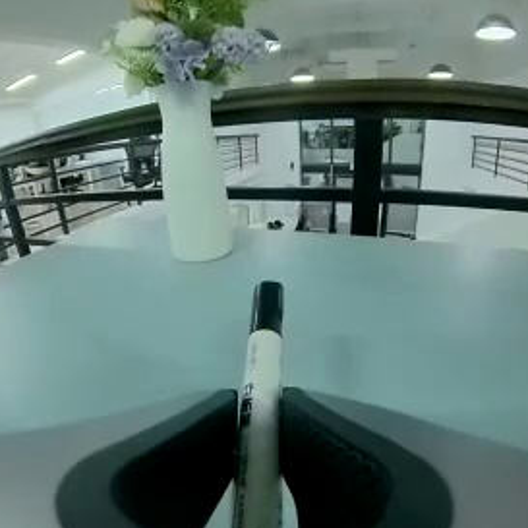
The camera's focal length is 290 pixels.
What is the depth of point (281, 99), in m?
0.579
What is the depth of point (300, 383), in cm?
19.8
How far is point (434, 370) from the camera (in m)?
0.195
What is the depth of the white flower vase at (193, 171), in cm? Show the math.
True size ≈ 8.6 cm
Edges: (160, 174), (222, 169)
Size in the image = √((222 − 160)² + (174 − 169)²) = 62 px
Distance = focal length × true size / size in the image = 290 × 8.6 / 62 = 40.2 cm
